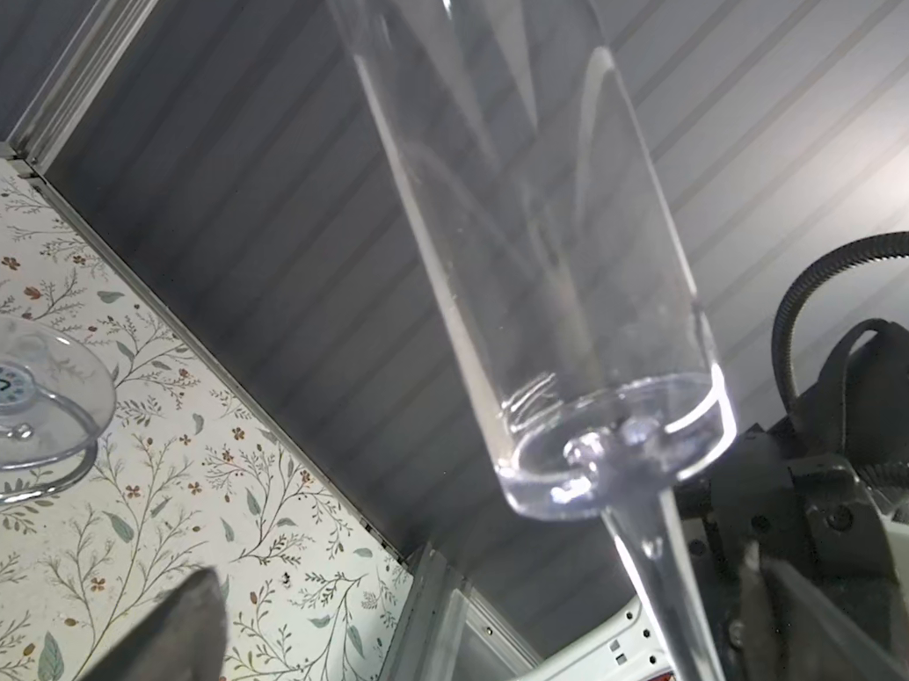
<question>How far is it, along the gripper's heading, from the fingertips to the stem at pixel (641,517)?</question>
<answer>8 mm.</answer>
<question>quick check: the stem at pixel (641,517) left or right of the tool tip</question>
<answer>Right.</answer>
